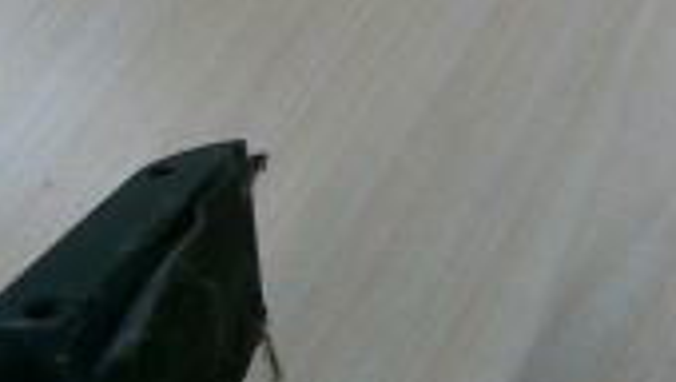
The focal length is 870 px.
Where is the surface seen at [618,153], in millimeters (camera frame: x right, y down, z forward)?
(46, -6, 137)

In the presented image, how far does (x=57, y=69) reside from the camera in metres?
0.219

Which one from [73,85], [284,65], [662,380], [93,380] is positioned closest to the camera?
[93,380]

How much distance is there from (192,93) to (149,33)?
0.083 ft

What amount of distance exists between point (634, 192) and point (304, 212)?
6.1 centimetres

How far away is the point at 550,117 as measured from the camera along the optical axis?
0.481 ft

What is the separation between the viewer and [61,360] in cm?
7.1

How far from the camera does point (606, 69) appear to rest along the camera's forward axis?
145 mm

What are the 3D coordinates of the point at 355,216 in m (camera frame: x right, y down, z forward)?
(0.004, 0.004, 0.158)

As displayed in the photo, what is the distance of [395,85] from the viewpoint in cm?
16.6

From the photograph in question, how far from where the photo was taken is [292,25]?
0.615ft

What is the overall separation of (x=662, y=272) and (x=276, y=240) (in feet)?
0.233

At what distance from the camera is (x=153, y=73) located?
202 millimetres

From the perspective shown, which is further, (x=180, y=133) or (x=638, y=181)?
(x=180, y=133)

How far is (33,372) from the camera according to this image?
7.2 cm

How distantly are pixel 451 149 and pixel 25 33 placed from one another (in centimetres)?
12.8

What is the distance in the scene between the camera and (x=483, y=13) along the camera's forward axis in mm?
164

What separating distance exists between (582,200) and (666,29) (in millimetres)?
35

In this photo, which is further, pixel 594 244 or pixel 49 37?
pixel 49 37

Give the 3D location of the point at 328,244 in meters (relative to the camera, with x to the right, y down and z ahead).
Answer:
(-0.001, 0.009, 0.158)

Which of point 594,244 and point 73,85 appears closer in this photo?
point 594,244

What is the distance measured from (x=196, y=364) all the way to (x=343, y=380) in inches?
2.36

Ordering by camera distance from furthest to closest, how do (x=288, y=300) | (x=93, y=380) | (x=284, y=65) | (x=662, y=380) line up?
(x=284, y=65) → (x=288, y=300) → (x=662, y=380) → (x=93, y=380)
